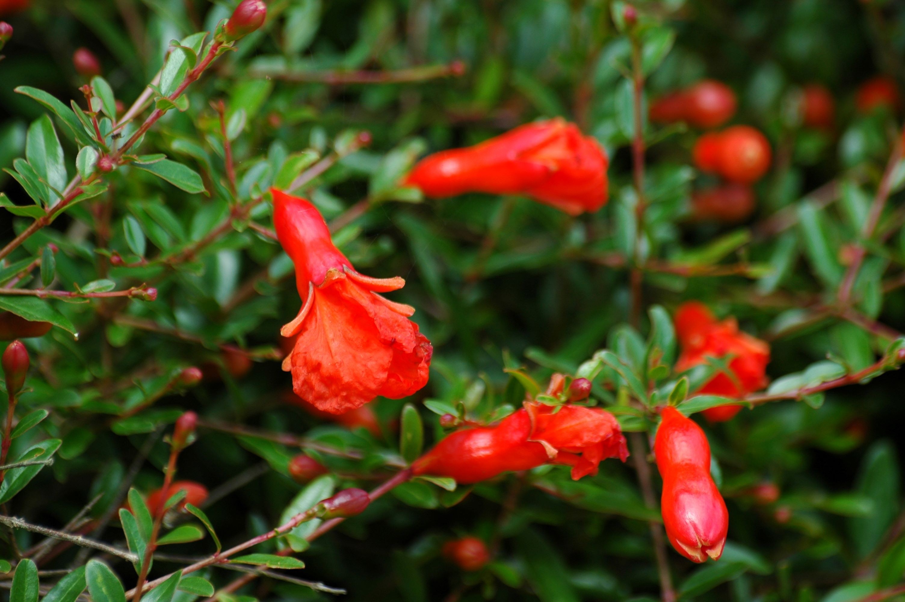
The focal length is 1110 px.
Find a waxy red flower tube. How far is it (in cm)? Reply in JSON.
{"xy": [344, 321], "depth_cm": 22.1}
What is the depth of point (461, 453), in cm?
23.7
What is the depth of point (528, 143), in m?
0.27
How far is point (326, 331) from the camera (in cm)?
21.8
